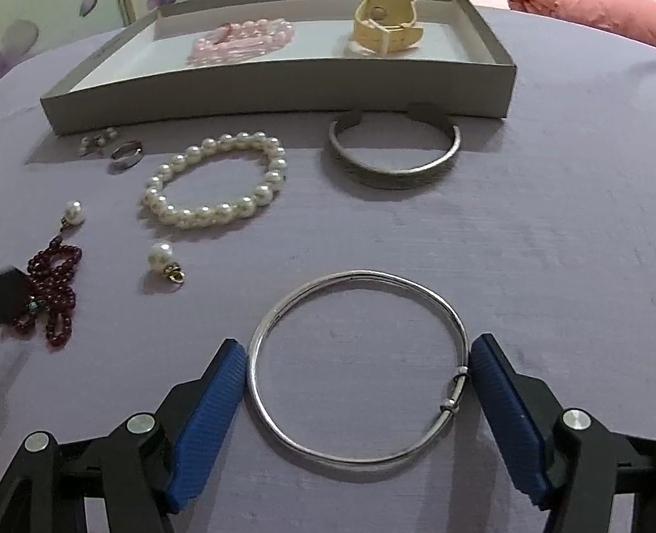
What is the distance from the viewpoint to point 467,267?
14.4 centimetres

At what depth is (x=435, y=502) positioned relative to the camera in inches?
3.76

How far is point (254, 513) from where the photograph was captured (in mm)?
98

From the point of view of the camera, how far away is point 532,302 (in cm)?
13.2

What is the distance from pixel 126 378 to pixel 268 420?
0.189 feet

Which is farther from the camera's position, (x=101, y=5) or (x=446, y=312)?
(x=101, y=5)

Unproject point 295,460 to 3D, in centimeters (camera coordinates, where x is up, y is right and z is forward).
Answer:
(-5.8, -1.1, 10.8)

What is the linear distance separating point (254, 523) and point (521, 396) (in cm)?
8.2

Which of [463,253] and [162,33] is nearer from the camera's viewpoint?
[463,253]

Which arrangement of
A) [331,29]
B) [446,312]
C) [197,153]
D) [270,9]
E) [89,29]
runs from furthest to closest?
[89,29] > [270,9] > [331,29] > [197,153] > [446,312]

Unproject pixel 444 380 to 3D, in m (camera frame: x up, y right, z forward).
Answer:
(-0.037, 0.037, 0.119)

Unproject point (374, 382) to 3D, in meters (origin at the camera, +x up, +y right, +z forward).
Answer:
(-0.037, 0.014, 0.121)

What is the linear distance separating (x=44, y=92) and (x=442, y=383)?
471mm

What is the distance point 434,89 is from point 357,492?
0.634 ft

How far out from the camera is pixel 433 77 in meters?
0.187

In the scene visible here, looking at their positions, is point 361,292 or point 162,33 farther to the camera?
point 162,33

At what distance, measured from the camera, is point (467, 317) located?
0.432 ft

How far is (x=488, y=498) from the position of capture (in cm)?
9.4

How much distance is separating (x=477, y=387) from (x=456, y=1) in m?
0.362

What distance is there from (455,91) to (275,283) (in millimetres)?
143

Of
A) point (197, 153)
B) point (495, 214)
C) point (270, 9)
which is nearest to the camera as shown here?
point (495, 214)

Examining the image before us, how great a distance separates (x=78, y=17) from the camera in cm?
95.4

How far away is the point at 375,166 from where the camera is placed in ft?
0.602
